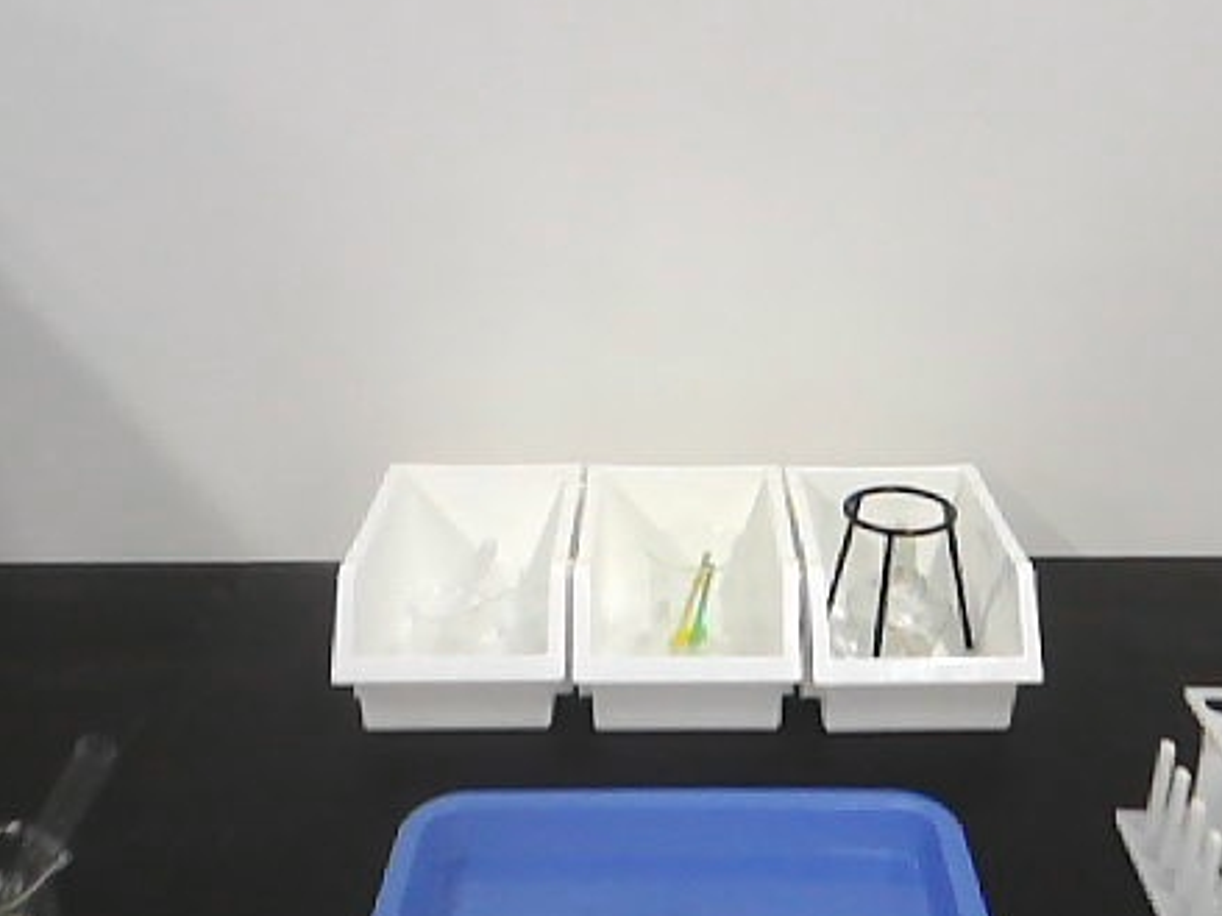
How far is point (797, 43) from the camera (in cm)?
105.2
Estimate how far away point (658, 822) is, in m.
0.857
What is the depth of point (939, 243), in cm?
111.4
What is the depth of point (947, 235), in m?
1.109
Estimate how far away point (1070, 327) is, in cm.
113.6
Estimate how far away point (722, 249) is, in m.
1.112
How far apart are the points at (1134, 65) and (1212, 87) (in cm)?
6.3
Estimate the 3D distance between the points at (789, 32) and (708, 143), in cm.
10.1
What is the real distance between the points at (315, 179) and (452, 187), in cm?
10.5
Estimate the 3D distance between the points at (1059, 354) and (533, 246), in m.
0.437
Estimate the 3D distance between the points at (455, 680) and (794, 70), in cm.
52.3
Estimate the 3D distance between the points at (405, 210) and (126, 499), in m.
0.362
